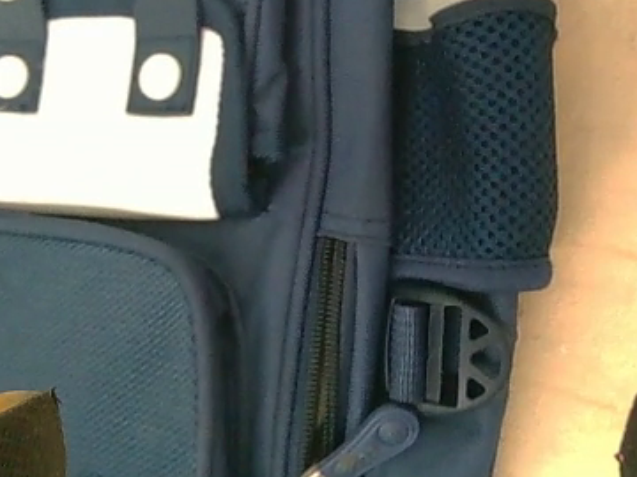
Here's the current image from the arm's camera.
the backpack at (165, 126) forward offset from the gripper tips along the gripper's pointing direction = 11 centimetres
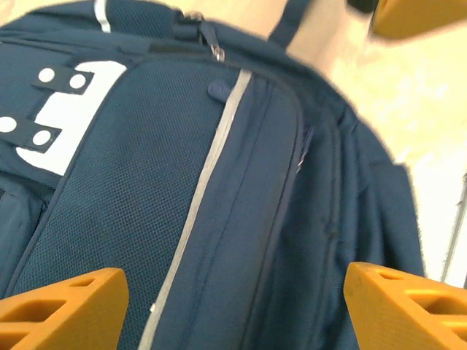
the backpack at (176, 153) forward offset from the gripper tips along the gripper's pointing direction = 11 centimetres
